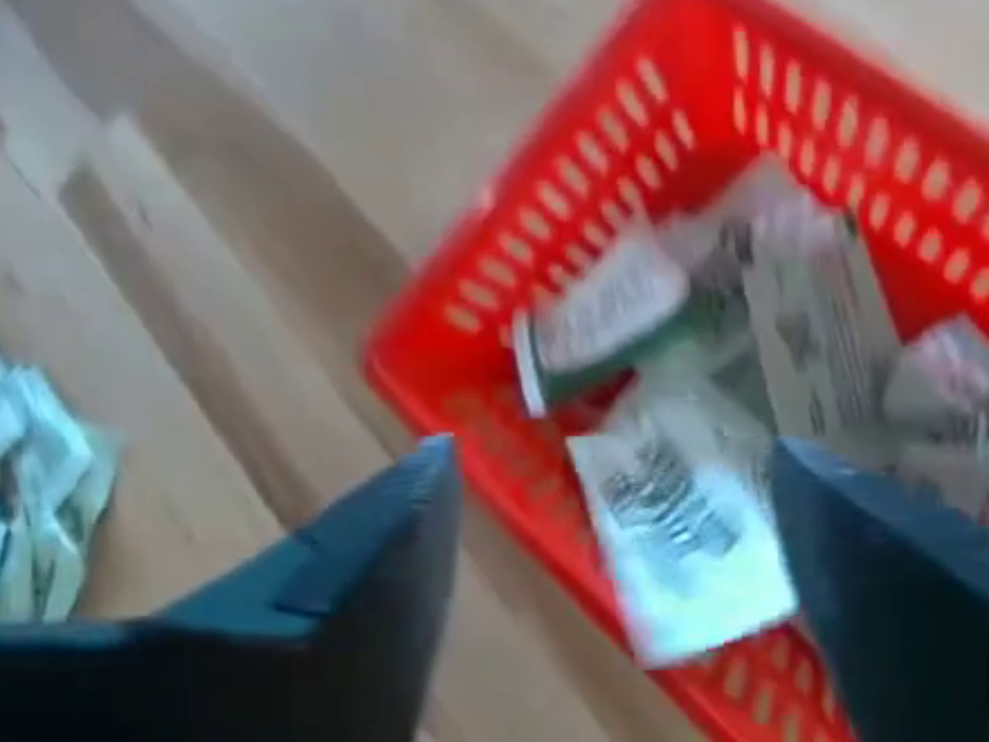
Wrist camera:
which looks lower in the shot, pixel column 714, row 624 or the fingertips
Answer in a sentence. In the shot, pixel column 714, row 624 appears lower than the fingertips.
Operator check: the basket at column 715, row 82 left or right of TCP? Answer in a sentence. To grasp the basket at column 715, row 82, the jaws have to slide right.
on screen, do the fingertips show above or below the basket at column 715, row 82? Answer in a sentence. The fingertips appear below the basket at column 715, row 82 in the image.
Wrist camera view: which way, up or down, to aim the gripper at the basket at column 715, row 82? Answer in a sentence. For pointing at the basket at column 715, row 82, the required shift in the wrist image is up.
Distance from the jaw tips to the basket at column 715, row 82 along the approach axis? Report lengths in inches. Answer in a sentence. The forward offset of the basket at column 715, row 82 from the gripper's fingertips along the tool axis is 3.6 inches.
